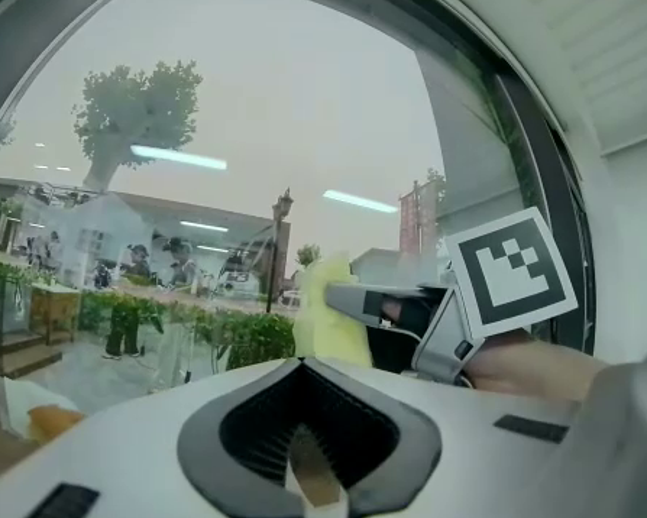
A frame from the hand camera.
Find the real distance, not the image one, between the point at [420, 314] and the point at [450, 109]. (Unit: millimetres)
1098 millimetres
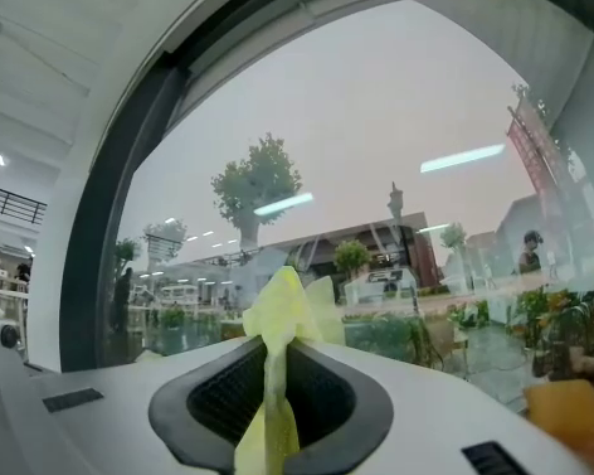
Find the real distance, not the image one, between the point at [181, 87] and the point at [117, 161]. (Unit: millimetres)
666 millimetres
